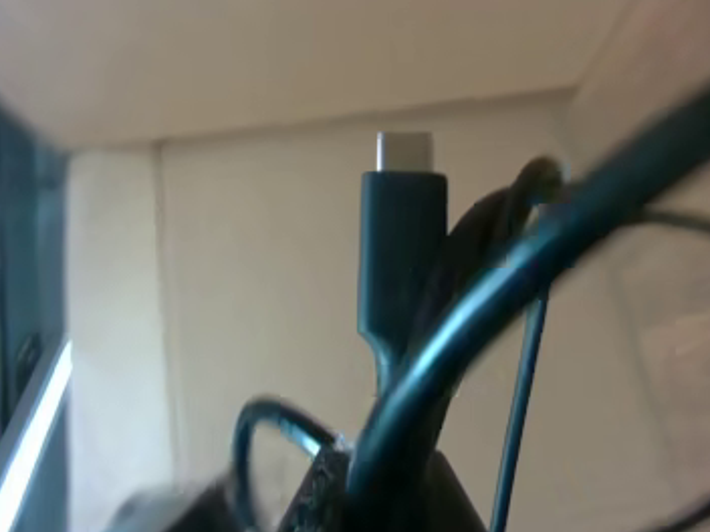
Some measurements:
<question>Depth reading at pixel (x=388, y=202)? [millimetres]</question>
<answer>113 mm</answer>
<question>Between pixel (x=378, y=121) and pixel (x=388, y=202), what's the distance? [millimetres]</question>
<answer>973 mm</answer>
<question>what is distance of pixel (x=680, y=512) to the camera
[millimetres]</question>
<answer>885 mm</answer>
<question>Tell me the depth offset from pixel (x=93, y=85) to pixel (x=150, y=329). [millimetres]</question>
<answer>195 mm</answer>
<question>Camera-to-pixel (x=644, y=89) range? [millimetres]</question>
<answer>761 mm</answer>
